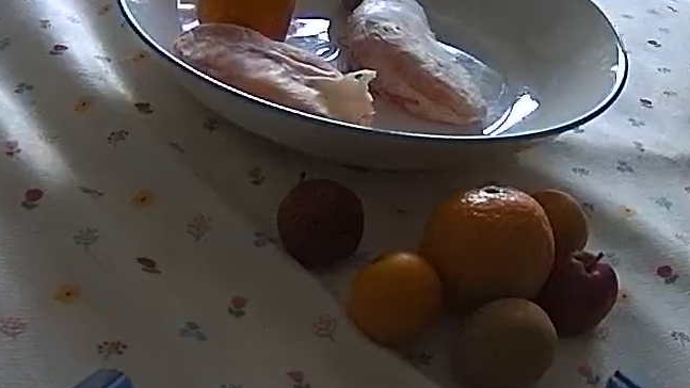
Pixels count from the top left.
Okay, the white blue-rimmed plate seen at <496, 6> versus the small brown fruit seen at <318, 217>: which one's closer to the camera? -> the small brown fruit
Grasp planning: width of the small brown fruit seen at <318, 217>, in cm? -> approximately 2.6 cm
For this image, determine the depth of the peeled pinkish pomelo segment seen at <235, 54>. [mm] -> approximately 268 mm
